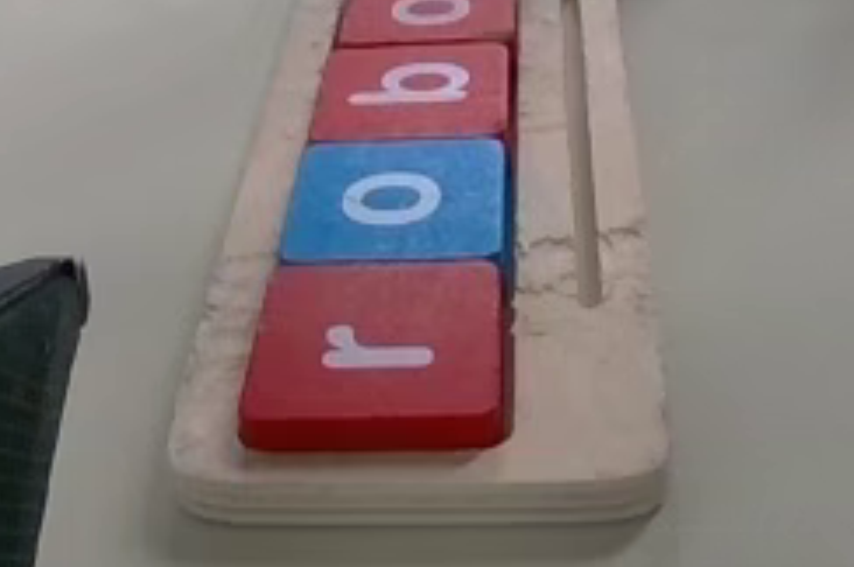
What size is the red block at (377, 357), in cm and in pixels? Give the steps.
True size ≈ 3.2 cm
Edge pixels: (253, 357), (505, 357)
Size in the image = 505 − 253 = 252 px
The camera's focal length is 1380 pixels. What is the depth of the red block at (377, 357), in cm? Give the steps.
Distance from the camera = focal length × true size / size in the image = 1380 × 3.2 / 252 = 17.5 cm
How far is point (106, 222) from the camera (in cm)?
22.3
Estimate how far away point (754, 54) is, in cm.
25.5
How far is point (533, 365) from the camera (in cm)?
17.6
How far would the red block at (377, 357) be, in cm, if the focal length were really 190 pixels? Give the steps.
Distance from the camera = focal length × true size / size in the image = 190 × 3.2 / 252 = 2.4 cm
